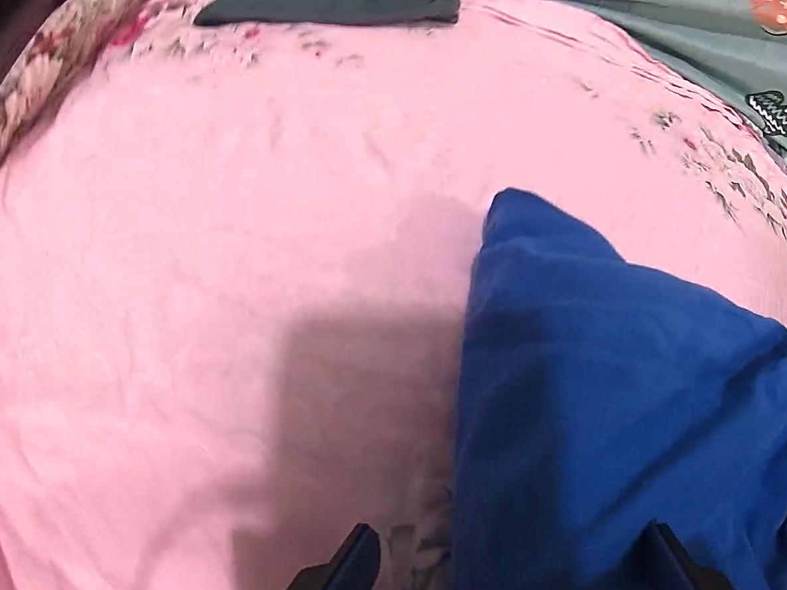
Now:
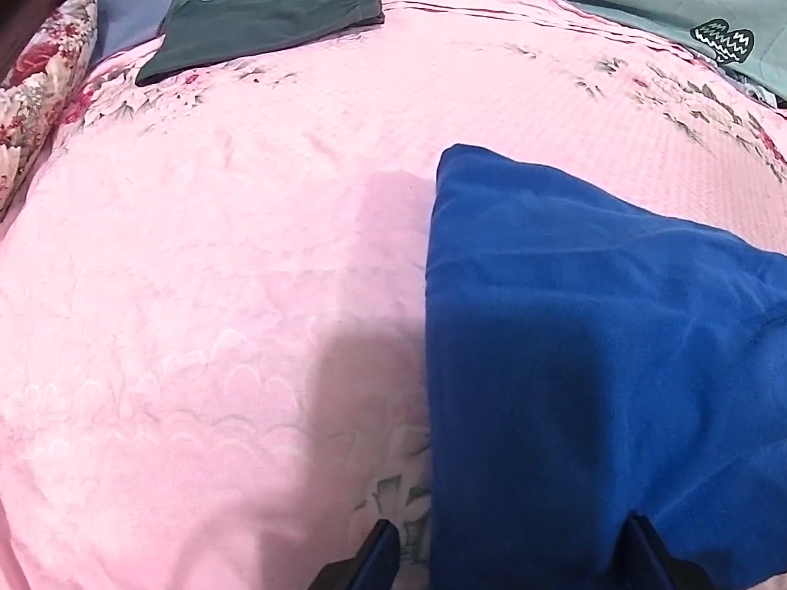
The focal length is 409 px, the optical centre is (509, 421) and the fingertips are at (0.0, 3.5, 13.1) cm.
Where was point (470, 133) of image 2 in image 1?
[525, 171]
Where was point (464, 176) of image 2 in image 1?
[513, 222]
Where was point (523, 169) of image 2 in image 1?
[569, 223]
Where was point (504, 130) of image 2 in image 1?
[557, 173]
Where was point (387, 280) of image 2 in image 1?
[426, 318]
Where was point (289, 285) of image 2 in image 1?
[326, 302]
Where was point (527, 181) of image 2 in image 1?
[571, 236]
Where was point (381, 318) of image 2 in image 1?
[416, 361]
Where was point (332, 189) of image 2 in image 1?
[382, 201]
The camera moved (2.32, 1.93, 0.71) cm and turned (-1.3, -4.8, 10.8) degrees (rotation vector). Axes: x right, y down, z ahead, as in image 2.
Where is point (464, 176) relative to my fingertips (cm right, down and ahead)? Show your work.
Same point in image 1: (513, 222)
Lens distortion: too large to triangulate
Depth by eye ≈ 15.2 cm
Right of the camera ≈ -1.9 cm
Down from the camera ≈ -10.5 cm
Offset = (right, down, depth) − fingertips = (-1.9, -10.5, 15.2) − (0.0, 3.5, 13.1) = (-1.9, -14.0, 2.1) cm
If I closed now, would that point be between the fingertips? no
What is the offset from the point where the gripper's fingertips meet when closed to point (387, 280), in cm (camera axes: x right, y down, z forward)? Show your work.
Same point in image 1: (426, 318)
Lens distortion: too large to triangulate
Depth by eye ≈ 16.6 cm
Right of the camera ≈ -5.3 cm
Down from the camera ≈ -6.2 cm
Offset = (right, down, depth) − fingertips = (-5.3, -6.2, 16.6) − (0.0, 3.5, 13.1) = (-5.3, -9.7, 3.5) cm
If I closed now, would that point be between the fingertips? no
